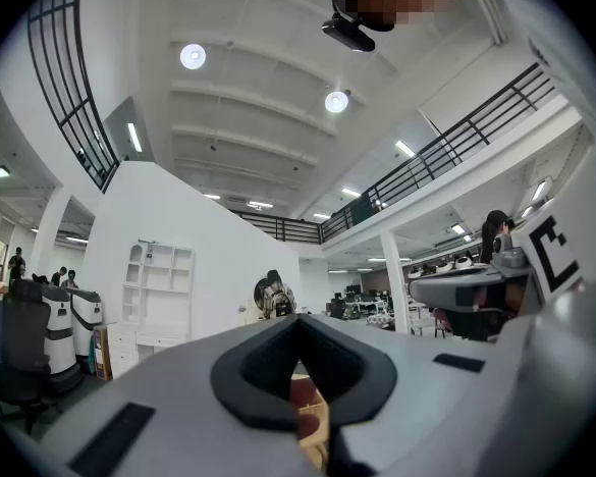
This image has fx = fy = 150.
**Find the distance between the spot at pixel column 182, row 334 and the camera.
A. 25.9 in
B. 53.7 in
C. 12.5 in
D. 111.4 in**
B. 53.7 in

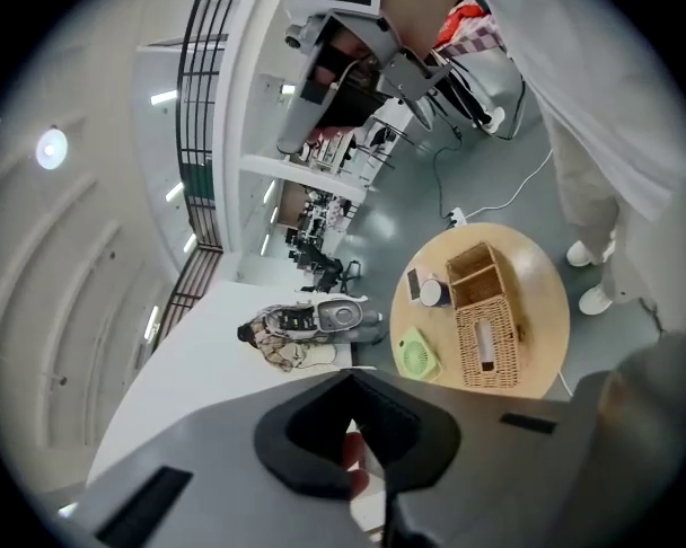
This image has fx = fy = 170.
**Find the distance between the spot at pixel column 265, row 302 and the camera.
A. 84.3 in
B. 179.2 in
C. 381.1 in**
A. 84.3 in

